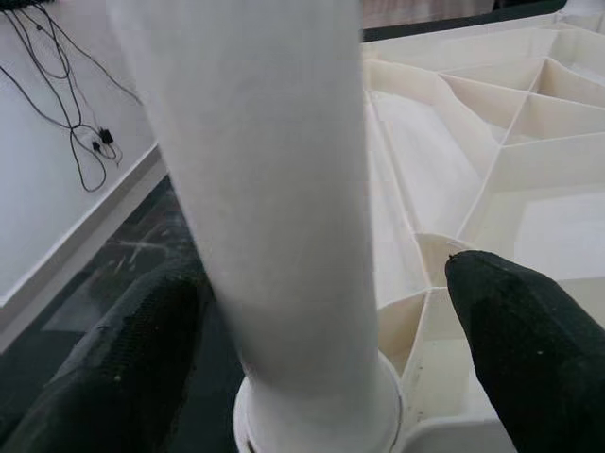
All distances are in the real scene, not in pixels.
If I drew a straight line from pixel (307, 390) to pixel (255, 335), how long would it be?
0.018 m

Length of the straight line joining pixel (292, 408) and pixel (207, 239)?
0.045 m

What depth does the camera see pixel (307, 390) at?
0.083 m

